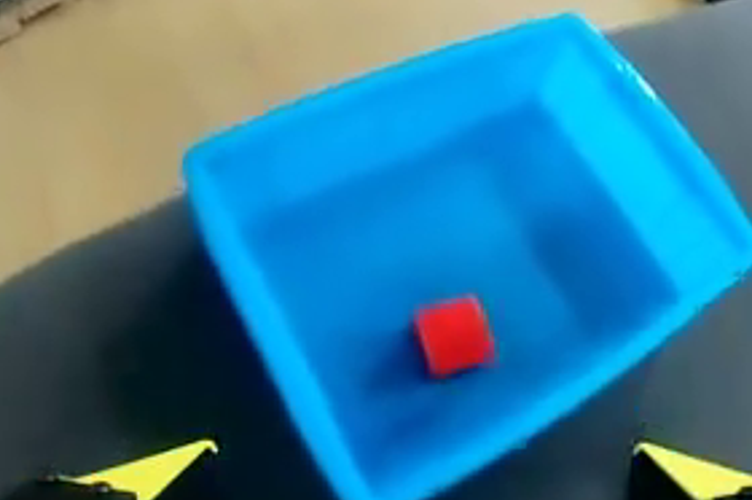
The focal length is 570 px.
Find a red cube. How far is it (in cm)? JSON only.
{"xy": [455, 334], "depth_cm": 24.5}
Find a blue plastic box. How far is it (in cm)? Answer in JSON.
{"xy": [508, 168], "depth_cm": 32.2}
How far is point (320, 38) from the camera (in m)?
1.269
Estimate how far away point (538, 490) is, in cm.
25.4
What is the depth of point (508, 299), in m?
0.288
